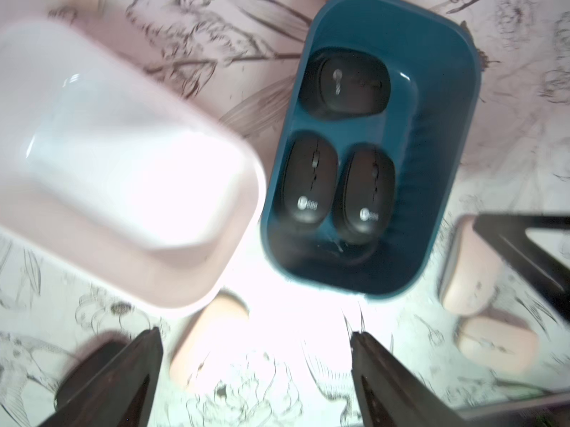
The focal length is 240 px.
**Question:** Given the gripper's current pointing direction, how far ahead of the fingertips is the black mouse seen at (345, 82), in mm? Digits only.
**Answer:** 204

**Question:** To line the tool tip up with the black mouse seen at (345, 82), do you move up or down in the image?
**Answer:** up

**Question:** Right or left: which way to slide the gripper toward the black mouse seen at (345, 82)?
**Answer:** right

